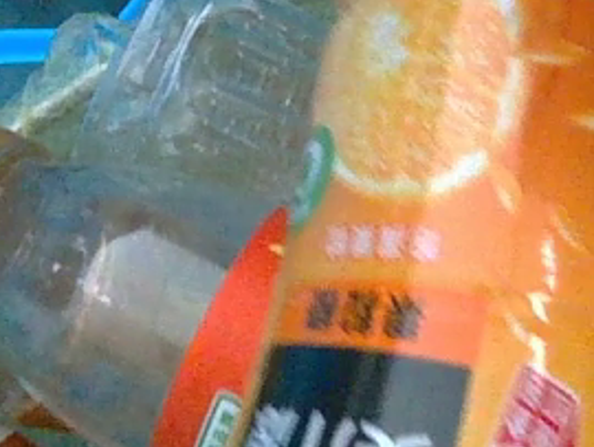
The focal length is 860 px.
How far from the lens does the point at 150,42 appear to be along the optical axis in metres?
0.20

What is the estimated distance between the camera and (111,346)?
0.511 feet

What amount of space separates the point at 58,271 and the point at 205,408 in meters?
0.04

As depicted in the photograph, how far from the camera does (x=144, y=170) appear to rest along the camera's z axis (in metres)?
0.19

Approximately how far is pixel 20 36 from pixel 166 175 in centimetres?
30.7

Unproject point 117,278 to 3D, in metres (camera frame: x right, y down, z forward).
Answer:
(-0.032, 0.010, 0.160)

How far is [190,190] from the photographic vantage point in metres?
0.18

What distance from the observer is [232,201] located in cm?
18.0

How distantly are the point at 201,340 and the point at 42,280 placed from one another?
35mm

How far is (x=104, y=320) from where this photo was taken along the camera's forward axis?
15.8 cm

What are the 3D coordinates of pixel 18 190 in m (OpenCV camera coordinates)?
(-0.055, -0.007, 0.175)

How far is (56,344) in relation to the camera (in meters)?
0.16

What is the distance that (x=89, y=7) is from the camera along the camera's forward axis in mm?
484

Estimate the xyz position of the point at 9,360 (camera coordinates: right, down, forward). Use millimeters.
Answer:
(-54, 25, 169)

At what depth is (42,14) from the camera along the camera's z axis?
1.522ft
